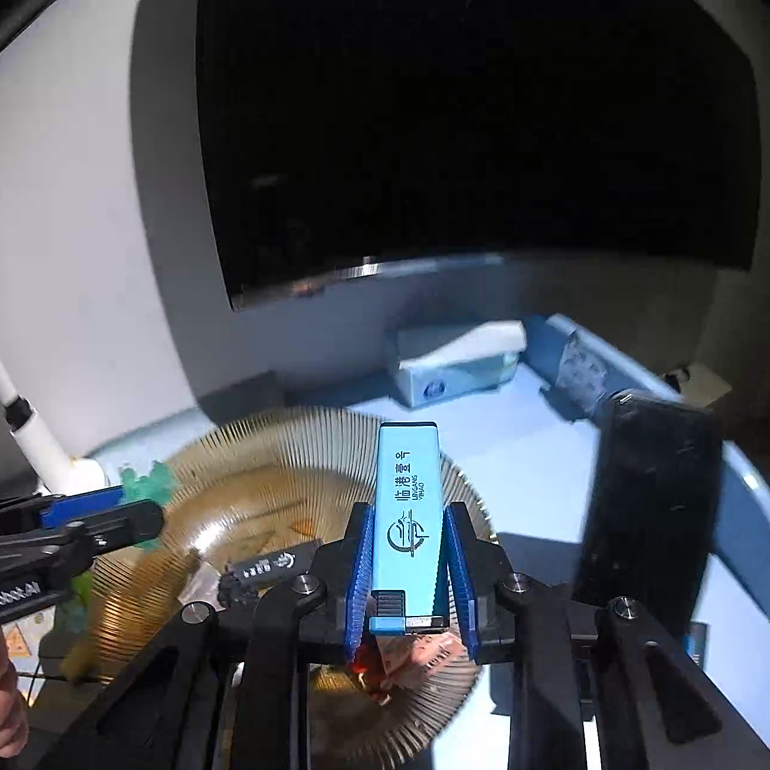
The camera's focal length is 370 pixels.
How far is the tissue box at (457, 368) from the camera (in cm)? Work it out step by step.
Real span: about 7.7 cm
Opposite edges: (452, 326), (461, 394)
Apparent span = sqrt((461 - 452)^2 + (394 - 326)^2) = 69 px
Distance = focal length * real span / apparent span = 370 * 7.7 / 69 = 41.3 cm
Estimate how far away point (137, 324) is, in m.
0.306
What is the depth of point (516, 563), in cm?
25.3
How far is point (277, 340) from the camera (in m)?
0.387
